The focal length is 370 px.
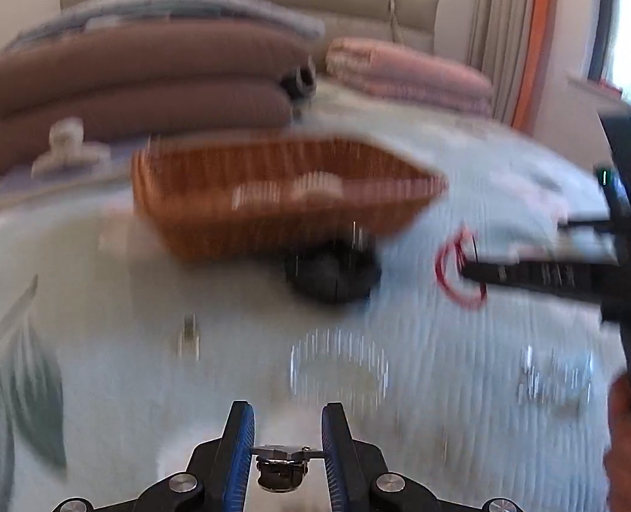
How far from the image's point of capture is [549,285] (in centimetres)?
14.6

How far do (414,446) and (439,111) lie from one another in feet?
4.490

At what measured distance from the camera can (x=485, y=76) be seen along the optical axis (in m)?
1.994

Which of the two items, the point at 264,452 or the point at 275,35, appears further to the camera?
the point at 275,35

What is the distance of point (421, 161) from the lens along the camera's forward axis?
0.636m

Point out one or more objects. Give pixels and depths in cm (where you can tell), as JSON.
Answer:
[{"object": "clear bead bracelet", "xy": [337, 366]}, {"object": "small pendant", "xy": [190, 334], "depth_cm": 23.5}, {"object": "silver star-shaped hair clip", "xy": [279, 467], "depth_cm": 10.0}, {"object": "floral bedspread", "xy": [108, 387], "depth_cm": 18.8}]

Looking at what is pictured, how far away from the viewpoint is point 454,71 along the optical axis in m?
1.304

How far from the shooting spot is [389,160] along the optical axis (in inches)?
16.56

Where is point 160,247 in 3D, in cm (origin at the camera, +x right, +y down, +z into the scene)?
(-14.0, -1.1, 31.5)

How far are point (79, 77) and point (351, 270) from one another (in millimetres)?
570

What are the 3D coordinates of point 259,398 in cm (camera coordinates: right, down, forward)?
(-3.2, 8.2, 19.9)

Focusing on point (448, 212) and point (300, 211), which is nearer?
point (300, 211)

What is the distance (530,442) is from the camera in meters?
0.186

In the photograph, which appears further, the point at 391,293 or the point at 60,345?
the point at 391,293

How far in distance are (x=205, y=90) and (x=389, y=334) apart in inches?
21.99

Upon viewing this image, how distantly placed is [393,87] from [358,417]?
134.4 centimetres

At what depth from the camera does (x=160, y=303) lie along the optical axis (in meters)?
0.256

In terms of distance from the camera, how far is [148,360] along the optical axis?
211mm
